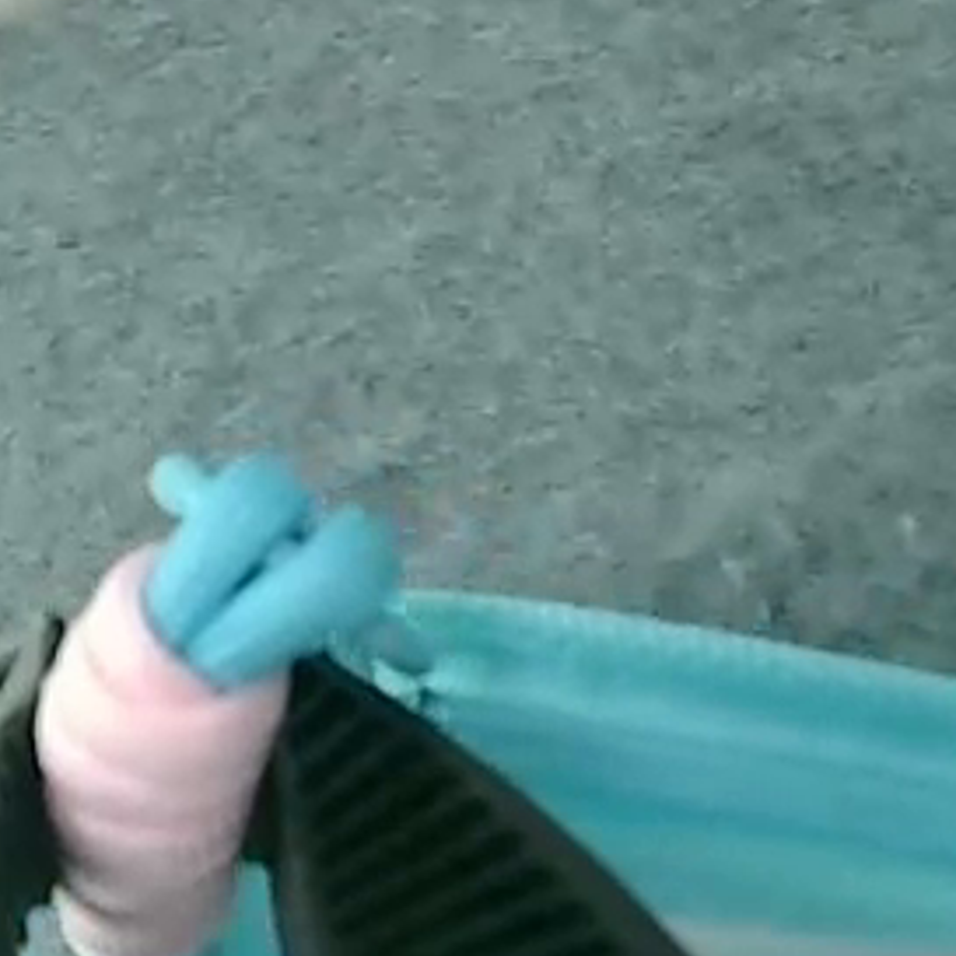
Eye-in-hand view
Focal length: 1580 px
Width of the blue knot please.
around 1.4 centimetres
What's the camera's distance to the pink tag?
around 9.7 centimetres
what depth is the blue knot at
around 9.5 centimetres
